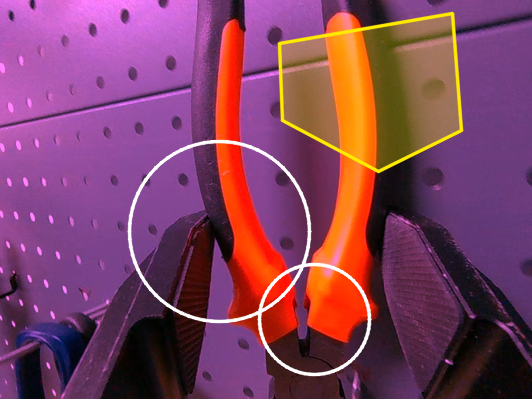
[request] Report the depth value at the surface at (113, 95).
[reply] 152 mm
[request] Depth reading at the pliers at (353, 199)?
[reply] 82 mm
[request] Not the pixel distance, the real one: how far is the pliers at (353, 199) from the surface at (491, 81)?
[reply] 48 mm
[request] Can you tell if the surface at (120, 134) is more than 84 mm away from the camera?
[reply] Yes
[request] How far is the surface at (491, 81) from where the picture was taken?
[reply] 83 mm
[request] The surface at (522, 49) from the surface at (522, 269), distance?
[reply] 58 mm
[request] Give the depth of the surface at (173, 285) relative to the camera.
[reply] 64 mm
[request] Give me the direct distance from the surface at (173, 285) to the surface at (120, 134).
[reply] 114 mm
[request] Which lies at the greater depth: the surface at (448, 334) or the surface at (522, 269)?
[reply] The surface at (522, 269)
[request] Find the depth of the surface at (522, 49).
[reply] 80 mm
